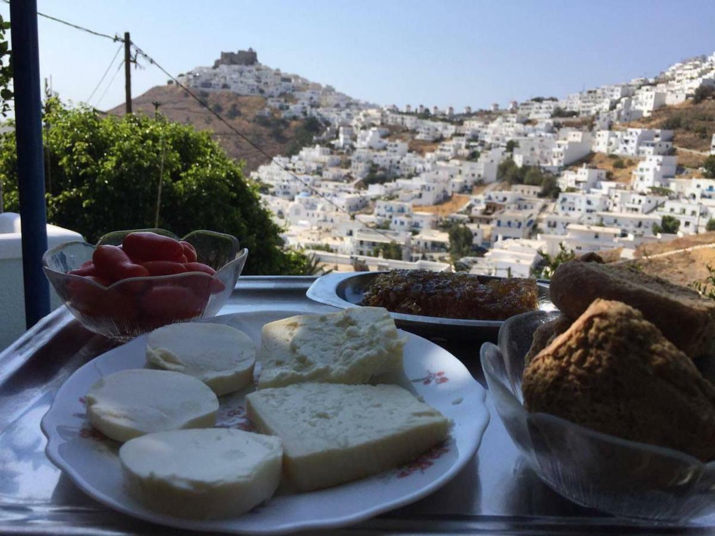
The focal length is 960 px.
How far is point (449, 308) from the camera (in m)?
0.776
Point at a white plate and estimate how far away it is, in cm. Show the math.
Location: (295, 507)
Endpoints: (49, 446), (481, 436)
Size in the image = √((481 − 49)² + (446 − 436)²) = 432 px
Physical size ≈ 23.1 cm
Depth = focal length × physical size ÷ size in the image = 960 × 23.1 ÷ 432 = 51.3 cm
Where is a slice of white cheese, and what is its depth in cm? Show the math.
Location: (344, 429)
Endpoints: (255, 425), (446, 430)
Size in the image = √((446 − 255)² + (430 − 425)²) = 191 px
Physical size ≈ 10.5 cm
Depth = focal length × physical size ÷ size in the image = 960 × 10.5 ÷ 191 = 52.8 cm
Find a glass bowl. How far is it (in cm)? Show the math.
Location: (146, 292)
Endpoints: (58, 293), (239, 275)
Size in the image = √((239 − 58)² + (293 − 275)²) = 182 px
Physical size ≈ 13.3 cm
Depth = focal length × physical size ÷ size in the image = 960 × 13.3 ÷ 182 = 70.2 cm
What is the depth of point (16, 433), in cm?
55.9
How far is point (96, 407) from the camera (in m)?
0.531
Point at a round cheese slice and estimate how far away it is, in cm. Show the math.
Location: (202, 471)
Endpoints: (124, 472), (280, 469)
Size in the image = √((280 − 124)² + (472 − 469)²) = 156 px
Physical size ≈ 7.7 cm
Depth = focal length × physical size ÷ size in the image = 960 × 7.7 ÷ 156 = 47.4 cm
